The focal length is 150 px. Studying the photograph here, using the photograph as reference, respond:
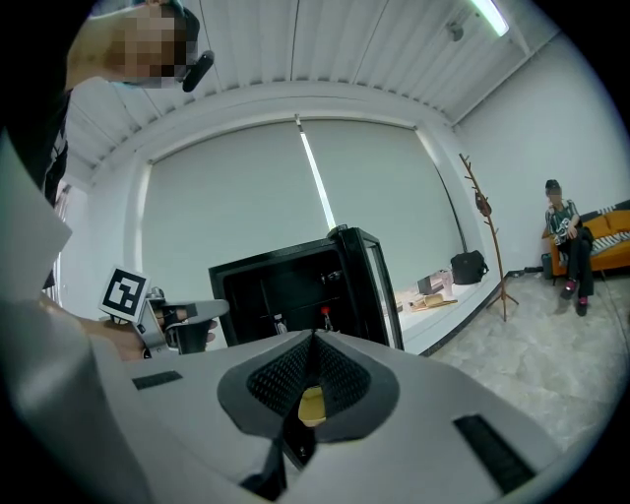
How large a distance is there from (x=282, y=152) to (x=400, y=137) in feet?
5.050

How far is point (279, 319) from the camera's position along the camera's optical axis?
23.56 inches

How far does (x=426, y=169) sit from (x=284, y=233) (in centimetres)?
190.4

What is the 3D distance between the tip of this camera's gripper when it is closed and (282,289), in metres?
0.592

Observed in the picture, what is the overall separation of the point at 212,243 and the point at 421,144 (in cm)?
277.9

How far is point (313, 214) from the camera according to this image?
116.0 centimetres

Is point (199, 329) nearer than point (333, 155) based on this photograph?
Yes

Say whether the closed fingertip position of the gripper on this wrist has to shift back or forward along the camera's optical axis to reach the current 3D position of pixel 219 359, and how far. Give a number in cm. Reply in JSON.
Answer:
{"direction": "back", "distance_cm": 4.4}

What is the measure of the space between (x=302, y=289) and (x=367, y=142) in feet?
5.516

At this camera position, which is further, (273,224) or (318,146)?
(318,146)

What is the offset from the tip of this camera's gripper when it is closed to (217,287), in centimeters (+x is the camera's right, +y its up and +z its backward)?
(-24.9, -3.0, -23.9)

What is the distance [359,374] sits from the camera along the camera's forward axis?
6.5 centimetres

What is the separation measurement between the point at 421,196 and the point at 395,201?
1.402 ft

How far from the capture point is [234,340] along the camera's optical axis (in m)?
0.333

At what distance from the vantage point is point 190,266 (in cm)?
97.5

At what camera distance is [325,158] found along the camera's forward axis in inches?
48.61

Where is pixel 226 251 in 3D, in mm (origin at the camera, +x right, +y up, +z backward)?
(-667, 35, -1032)

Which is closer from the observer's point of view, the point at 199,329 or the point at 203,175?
the point at 199,329

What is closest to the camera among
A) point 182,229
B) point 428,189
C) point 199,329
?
point 199,329

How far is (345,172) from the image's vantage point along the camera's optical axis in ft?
4.089

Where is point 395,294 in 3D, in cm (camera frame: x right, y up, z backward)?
(72.0, -34.8, -122.6)

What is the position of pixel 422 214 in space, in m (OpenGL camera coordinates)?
(1.134, 0.444, -1.341)

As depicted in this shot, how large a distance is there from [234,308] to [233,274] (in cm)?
10.2

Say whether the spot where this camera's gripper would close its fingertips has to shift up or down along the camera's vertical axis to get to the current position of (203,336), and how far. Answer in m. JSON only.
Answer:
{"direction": "down", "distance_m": 0.086}

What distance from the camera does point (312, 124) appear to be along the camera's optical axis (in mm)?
1274

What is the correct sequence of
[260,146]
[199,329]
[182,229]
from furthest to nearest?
[260,146]
[182,229]
[199,329]

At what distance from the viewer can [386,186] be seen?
4.272 feet
